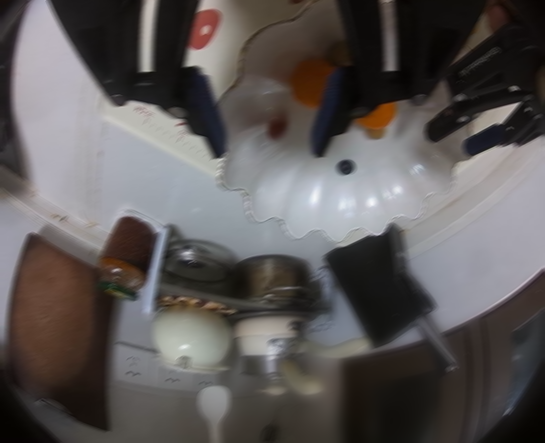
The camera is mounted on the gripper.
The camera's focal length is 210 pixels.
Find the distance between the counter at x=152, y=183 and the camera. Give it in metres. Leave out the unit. 0.286
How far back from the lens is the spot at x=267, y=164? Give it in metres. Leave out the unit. 0.233
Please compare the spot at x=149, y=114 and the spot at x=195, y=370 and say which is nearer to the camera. spot at x=149, y=114
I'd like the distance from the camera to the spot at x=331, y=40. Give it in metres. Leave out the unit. 0.132
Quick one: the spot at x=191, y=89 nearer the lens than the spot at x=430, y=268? Yep.
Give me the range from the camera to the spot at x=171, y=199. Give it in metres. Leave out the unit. 0.317
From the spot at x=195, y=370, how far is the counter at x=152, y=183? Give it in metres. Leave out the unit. 0.324
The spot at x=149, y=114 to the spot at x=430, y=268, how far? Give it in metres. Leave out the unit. 0.563
